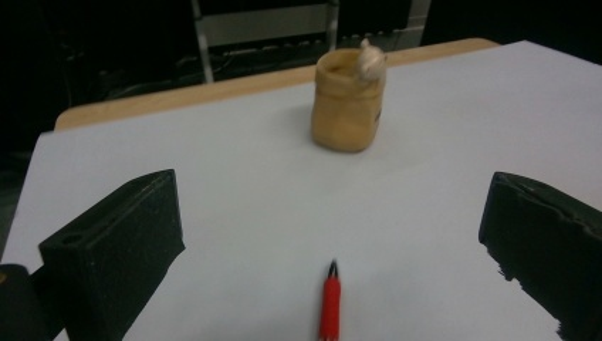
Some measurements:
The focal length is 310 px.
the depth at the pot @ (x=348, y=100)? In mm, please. Somewhere near 284mm.
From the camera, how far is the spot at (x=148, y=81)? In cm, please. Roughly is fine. About 181cm.
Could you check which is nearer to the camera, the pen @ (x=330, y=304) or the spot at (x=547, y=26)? The pen @ (x=330, y=304) is nearer the lens.
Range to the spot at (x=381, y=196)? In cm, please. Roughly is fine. Depth: 27cm.
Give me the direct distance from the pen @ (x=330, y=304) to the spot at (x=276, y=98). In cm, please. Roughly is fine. About 29cm apart.
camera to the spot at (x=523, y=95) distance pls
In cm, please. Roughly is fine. The camera is 42cm from the spot at (x=523, y=95).
